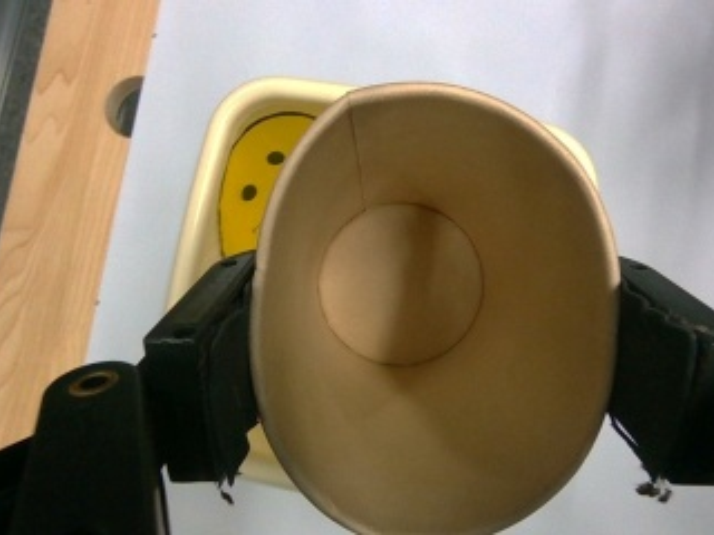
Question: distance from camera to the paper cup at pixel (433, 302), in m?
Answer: About 0.159 meters.

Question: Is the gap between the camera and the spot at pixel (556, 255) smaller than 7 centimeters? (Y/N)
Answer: N

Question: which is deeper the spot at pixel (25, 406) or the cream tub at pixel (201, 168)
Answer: The spot at pixel (25, 406), by depth.

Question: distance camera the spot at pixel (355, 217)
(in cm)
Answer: Roughly 15.5 centimeters.

